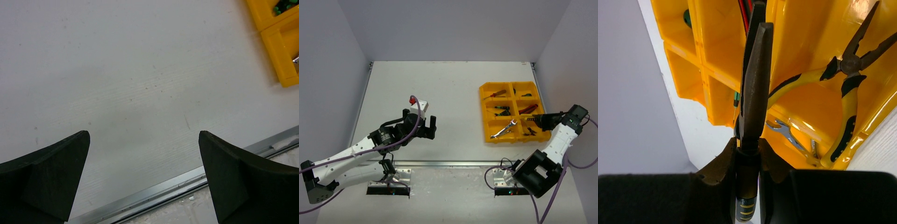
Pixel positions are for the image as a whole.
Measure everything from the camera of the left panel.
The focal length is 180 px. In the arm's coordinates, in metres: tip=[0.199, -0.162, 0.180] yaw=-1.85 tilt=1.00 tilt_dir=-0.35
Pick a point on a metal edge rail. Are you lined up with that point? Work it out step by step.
Metal edge rail: at (187, 182)
Going straight down, the gripper lands at: (136, 134)
Error right in the picture ≈ 0.095 m
Error up in the picture ≈ -0.089 m
Picture right, in the arm's axes = (cos(yaw), sin(yaw)) = (cos(-1.85), sin(-1.85)) = (-0.276, -0.961)
Picture up, in the arm's axes = (-sin(yaw), cos(yaw)) = (0.961, -0.276)
Move = error right · picture right + error up · picture up = 0.095 · (-0.276, -0.961) + (-0.089) · (0.961, -0.276) = (-0.112, -0.067) m
New position = tip + move = (0.199, -0.162) + (-0.112, -0.067) = (0.087, -0.229) m
Distance to move = √((-0.112)² + (-0.067)²) = 0.131 m
Lined up (within 0.02 m)? 0.131 ≥ 0.02, so no
